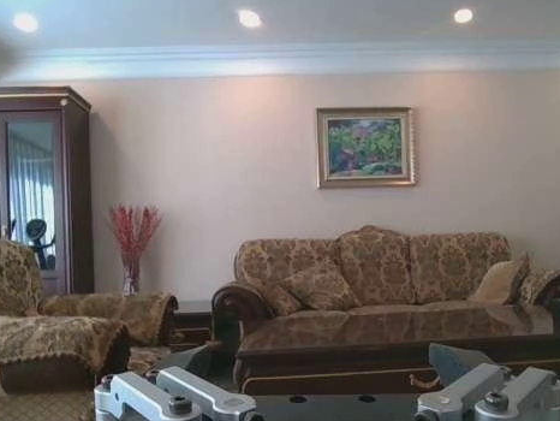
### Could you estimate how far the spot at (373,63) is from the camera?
approx. 3.89 meters

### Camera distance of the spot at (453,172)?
approx. 3.82 meters

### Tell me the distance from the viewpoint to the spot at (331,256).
approx. 3.44 meters

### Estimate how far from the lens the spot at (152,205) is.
approx. 3.75 meters

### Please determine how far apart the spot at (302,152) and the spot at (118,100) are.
approx. 1.50 meters

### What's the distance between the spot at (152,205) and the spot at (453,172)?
approx. 2.42 meters

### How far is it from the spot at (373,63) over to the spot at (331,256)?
approx. 1.64 meters

